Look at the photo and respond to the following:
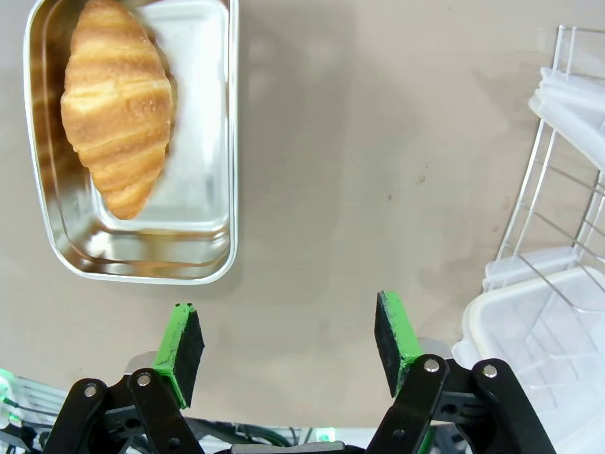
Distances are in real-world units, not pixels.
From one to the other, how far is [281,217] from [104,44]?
0.545ft

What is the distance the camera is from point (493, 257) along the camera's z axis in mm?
284

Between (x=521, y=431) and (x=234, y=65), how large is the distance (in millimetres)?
225

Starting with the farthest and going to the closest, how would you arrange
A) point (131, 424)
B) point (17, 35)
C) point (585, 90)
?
point (585, 90)
point (17, 35)
point (131, 424)

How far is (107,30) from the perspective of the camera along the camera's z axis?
16.7cm

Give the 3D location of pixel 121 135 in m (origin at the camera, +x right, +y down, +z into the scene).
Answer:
(-0.103, -0.052, 0.185)

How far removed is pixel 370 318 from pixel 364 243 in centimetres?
7.5

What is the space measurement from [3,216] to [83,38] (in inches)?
7.43

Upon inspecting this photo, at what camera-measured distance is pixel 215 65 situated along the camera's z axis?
0.697 feet

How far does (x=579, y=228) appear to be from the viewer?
275mm

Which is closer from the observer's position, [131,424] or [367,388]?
[131,424]

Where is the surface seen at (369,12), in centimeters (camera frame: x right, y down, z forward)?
(4.3, -13.6, 20.1)

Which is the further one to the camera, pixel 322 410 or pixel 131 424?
pixel 322 410

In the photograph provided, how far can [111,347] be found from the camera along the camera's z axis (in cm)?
31.2

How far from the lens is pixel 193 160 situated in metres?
0.239

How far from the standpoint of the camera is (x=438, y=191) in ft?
0.841

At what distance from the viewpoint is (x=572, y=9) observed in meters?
0.191

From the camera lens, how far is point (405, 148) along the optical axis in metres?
0.242

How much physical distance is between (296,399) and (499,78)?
0.346 metres

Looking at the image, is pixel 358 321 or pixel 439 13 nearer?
pixel 439 13

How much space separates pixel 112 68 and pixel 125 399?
171 mm

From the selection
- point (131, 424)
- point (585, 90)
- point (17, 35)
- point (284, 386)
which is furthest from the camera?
point (284, 386)

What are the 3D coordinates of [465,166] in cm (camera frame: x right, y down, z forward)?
(12.0, -4.5, 24.8)
